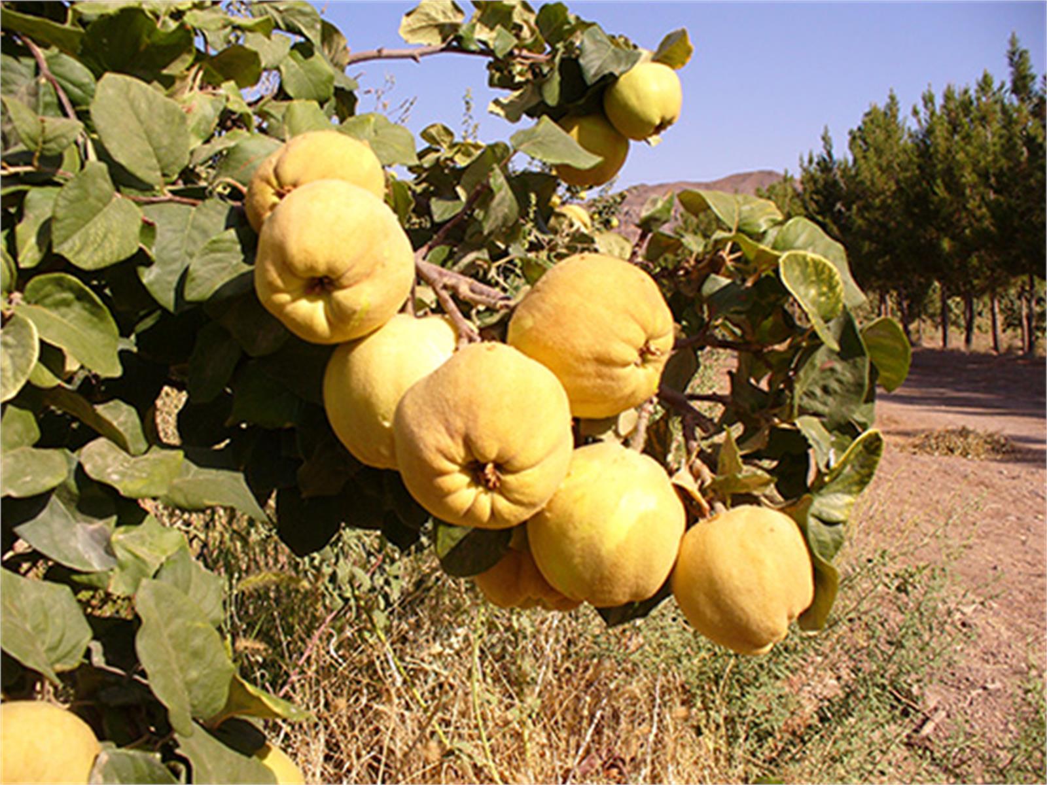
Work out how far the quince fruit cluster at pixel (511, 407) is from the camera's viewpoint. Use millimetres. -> Approx. 642 millimetres
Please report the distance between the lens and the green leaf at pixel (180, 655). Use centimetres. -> Approx. 68.5 centimetres
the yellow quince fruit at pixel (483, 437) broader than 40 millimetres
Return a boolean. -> True
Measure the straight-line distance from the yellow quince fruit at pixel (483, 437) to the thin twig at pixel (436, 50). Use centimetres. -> Approx. 42.3 centimetres
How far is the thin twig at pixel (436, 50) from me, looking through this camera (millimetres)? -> Approx. 977 millimetres
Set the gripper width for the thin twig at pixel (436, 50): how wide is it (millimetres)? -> Approx. 6 millimetres
